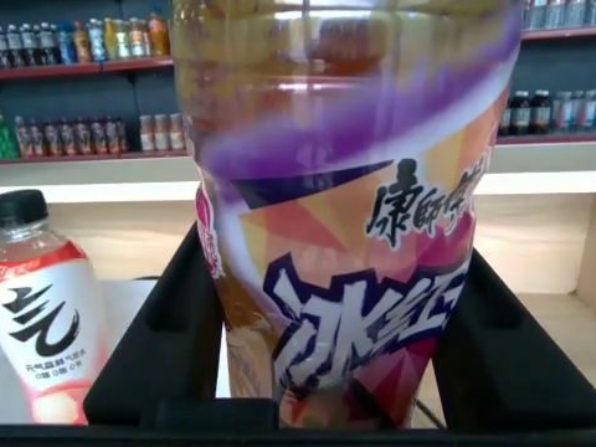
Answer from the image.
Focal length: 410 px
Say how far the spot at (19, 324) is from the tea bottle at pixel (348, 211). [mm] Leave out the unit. 235
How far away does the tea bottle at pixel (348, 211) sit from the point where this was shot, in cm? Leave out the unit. 6.6
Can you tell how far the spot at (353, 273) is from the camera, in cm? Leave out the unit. 7.1
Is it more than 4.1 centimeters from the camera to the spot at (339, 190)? Yes.
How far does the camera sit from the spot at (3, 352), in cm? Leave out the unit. 26.1
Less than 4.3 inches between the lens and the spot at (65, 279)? No.
